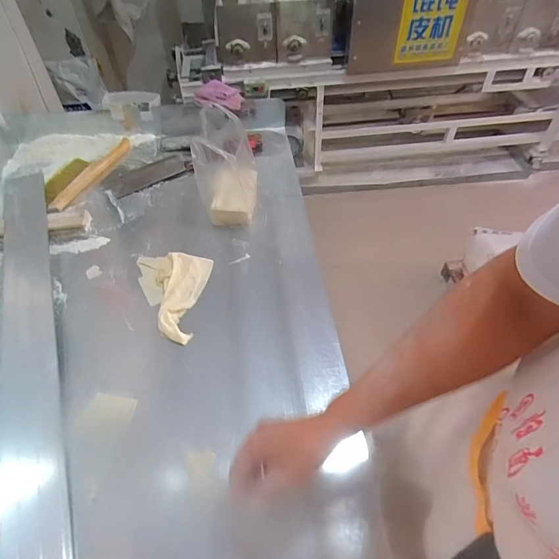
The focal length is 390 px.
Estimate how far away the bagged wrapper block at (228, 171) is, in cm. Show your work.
Edge pixels: (211, 103), (234, 226)
Physical size ≈ 29.2 cm
Size in pixels = √((234 - 211)² + (226 - 103)²) = 125 px
Distance from the camera = focal length × physical size / size in pixels = 390 × 29.2 / 125 = 91.1 cm
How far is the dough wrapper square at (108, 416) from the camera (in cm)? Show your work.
Edge pixels: (72, 435), (137, 400)
Physical size ≈ 11.9 cm
Size in pixels = √((137 - 72)² + (435 - 400)²) = 74 px
Distance from the camera = focal length × physical size / size in pixels = 390 × 11.9 / 74 = 62.7 cm
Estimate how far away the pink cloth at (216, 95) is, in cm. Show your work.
Edge pixels: (196, 90), (243, 101)
Physical size ≈ 13.9 cm
Size in pixels = √((243 - 196)² + (101 - 90)²) = 48 px
Distance from the camera = focal length × physical size / size in pixels = 390 × 13.9 / 48 = 112.9 cm
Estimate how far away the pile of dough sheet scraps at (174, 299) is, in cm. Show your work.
Edge pixels: (179, 252), (179, 344)
Physical size ≈ 19.1 cm
Size in pixels = 344 - 252 = 92 px
Distance from the camera = focal length × physical size / size in pixels = 390 × 19.1 / 92 = 81.0 cm
